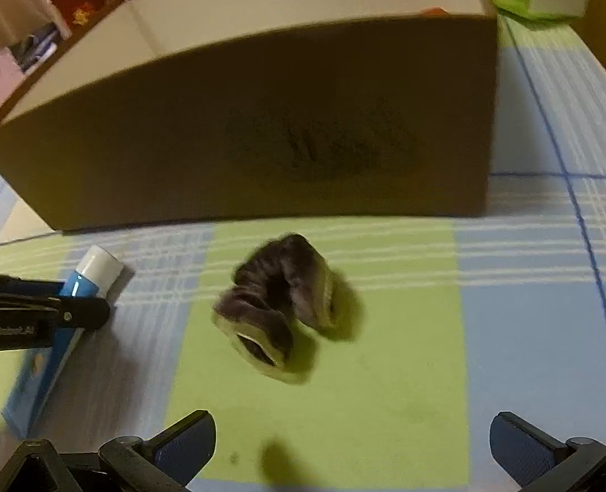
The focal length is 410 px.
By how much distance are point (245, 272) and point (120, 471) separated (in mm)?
131

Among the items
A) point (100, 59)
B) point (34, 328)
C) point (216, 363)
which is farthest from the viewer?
point (100, 59)

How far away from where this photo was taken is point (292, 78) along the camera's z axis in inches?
6.76

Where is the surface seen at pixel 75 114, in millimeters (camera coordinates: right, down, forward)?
(-129, -79, 206)

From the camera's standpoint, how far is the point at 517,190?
0.223m

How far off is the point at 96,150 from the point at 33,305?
0.101 metres

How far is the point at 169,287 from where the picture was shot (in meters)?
0.252

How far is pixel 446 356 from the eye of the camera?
6.99 inches

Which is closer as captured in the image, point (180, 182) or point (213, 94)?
point (213, 94)

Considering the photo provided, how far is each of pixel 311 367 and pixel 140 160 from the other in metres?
0.154

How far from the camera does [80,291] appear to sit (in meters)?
0.239

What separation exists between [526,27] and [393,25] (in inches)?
12.11

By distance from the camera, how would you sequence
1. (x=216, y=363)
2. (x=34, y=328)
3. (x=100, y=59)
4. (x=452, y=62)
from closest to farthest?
(x=452, y=62) → (x=34, y=328) → (x=216, y=363) → (x=100, y=59)

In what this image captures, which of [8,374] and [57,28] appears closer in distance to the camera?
[8,374]

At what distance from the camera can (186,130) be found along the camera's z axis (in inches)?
8.18

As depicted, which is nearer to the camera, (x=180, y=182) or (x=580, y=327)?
(x=580, y=327)

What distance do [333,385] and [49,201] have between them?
0.848 feet

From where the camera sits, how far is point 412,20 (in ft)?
0.450

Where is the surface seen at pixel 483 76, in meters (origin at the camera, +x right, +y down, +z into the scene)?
(0.069, -0.071, 0.148)

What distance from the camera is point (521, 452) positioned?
3.67 inches

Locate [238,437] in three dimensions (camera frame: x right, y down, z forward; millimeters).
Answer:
(-32, 88, 180)

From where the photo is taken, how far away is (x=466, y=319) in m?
0.185

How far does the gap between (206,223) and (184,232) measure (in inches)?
0.68
